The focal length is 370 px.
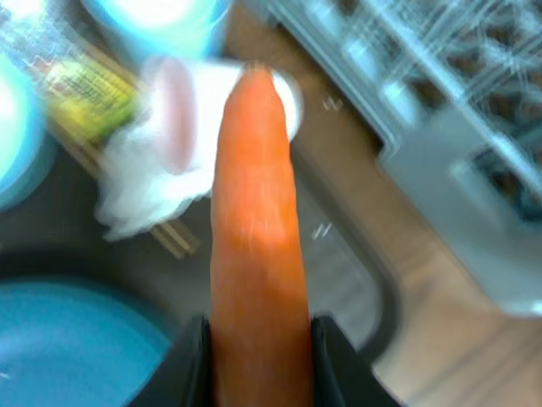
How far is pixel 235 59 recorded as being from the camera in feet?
1.017

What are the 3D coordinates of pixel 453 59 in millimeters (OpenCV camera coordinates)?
(165, -130, 332)

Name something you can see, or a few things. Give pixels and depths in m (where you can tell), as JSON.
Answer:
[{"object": "chopstick", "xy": [168, 235], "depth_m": 0.263}, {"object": "crumpled tissue", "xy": [139, 193], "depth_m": 0.243}, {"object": "wrapper", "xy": [84, 84], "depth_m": 0.272}, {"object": "pink cup", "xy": [174, 113], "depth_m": 0.205}, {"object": "orange carrot", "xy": [255, 226]}]

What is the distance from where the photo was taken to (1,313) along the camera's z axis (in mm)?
212

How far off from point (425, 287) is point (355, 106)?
159 millimetres

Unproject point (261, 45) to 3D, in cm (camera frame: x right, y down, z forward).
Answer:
(-0.9, -13.7, 31.7)

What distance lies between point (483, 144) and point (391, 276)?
11.8 centimetres

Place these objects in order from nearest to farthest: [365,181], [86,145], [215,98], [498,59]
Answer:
[215,98] < [86,145] < [365,181] < [498,59]

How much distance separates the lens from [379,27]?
0.235m

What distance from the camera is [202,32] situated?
9.21 inches

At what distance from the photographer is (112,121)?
26.9 centimetres

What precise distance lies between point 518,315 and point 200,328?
1.010 ft

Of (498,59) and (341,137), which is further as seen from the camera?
(498,59)

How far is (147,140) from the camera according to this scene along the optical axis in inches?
9.97

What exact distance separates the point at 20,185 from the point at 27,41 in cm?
10.6

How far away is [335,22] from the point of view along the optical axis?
10.18 inches

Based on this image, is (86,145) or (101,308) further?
(86,145)

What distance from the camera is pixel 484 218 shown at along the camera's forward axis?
0.247 m
